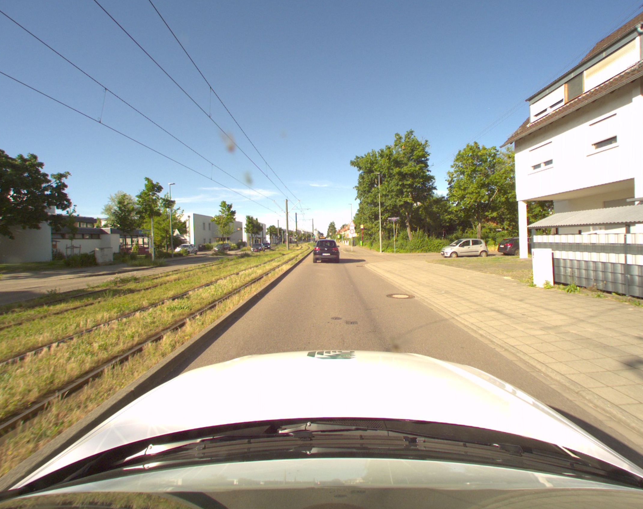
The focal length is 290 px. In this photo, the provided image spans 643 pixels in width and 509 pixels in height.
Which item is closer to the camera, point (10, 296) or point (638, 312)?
point (638, 312)

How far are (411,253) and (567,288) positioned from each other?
22334mm

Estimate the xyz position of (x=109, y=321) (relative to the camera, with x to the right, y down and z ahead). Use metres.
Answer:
(-4.30, 1.34, 6.08)

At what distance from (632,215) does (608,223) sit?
1.25 ft

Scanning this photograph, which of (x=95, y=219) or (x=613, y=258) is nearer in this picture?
(x=613, y=258)

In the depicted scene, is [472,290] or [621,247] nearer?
[621,247]

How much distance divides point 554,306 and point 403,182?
24.2 metres

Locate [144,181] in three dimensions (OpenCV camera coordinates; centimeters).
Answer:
(-1398, -571, 2302)

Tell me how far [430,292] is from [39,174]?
30.7 m

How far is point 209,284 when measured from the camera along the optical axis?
34.6ft

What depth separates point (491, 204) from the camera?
30542mm

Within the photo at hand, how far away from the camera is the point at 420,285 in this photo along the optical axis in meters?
9.51

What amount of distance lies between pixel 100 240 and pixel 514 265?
44.7m

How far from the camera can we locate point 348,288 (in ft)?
30.5

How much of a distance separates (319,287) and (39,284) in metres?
14.9

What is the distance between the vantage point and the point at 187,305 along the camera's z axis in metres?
6.89

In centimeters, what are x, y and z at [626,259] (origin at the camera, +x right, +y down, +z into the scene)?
(609, 10, 568)

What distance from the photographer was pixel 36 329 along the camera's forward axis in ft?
18.2

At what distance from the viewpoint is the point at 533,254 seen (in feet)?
25.2

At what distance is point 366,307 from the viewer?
6.76 metres

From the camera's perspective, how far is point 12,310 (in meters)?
7.69

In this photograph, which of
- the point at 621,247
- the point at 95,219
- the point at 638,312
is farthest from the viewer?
the point at 95,219

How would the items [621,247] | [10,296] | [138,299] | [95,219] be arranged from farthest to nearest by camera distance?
[95,219]
[10,296]
[138,299]
[621,247]
